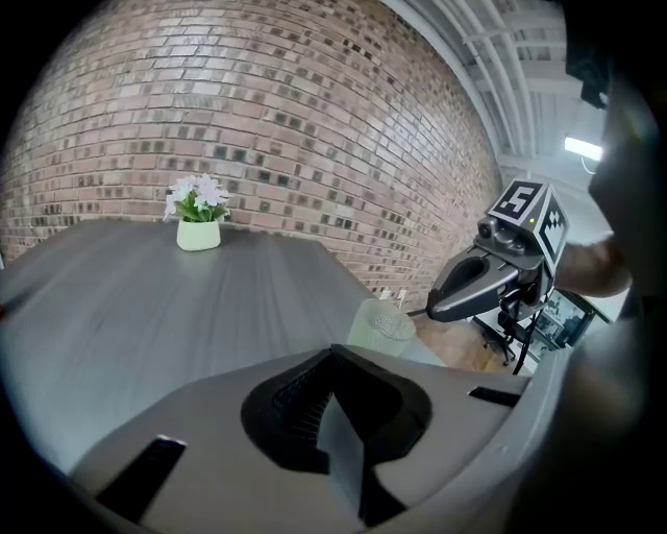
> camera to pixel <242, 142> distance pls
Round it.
roughly 0.45 metres
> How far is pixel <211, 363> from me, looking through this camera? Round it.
roughly 0.14 metres
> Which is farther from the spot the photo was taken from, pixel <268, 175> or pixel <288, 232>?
pixel <288, 232>
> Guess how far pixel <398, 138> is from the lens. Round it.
roughly 0.69 metres
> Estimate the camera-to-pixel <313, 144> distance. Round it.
roughly 0.56 metres
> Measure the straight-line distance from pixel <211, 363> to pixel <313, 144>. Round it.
roughly 0.75 metres
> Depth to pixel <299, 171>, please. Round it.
roughly 0.59 metres
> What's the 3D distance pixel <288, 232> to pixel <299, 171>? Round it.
roughly 0.27 metres
